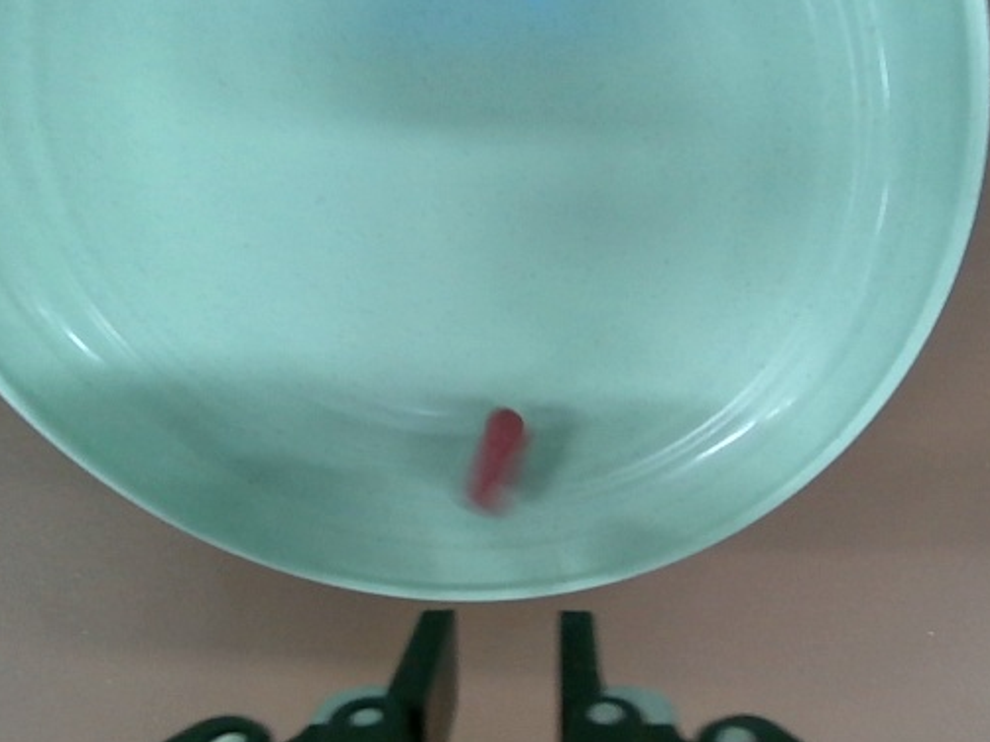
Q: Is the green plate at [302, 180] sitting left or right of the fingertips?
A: left
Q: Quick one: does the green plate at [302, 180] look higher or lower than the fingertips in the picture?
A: higher
